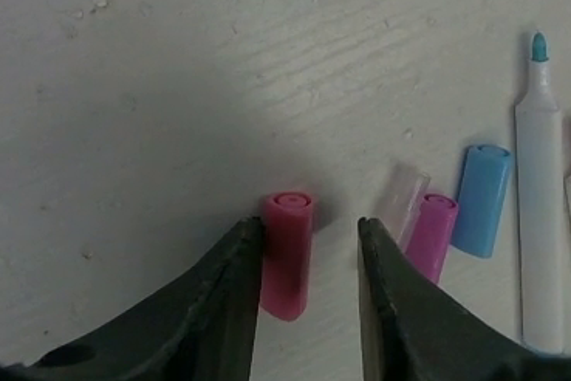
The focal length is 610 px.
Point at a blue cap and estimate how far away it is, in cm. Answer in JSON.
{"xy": [480, 200], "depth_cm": 16.8}
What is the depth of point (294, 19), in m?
0.137
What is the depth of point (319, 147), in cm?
15.0
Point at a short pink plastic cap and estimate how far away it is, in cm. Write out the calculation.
Position in the image: (287, 257)
Opposite edges: (287, 192), (287, 321)
Size in the image = 321 - 192 = 129 px
True size ≈ 3.3 cm
Depth = focal length * true size / size in the image = 610 * 3.3 / 129 = 15.6 cm
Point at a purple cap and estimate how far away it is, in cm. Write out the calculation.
Position in the image: (432, 237)
Opposite edges: (414, 231), (449, 242)
Size in the image = sqrt((449 - 414)^2 + (242 - 231)^2) = 37 px
True size ≈ 1.0 cm
Depth = focal length * true size / size in the image = 610 * 1.0 / 37 = 16.5 cm
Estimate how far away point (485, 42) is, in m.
0.160
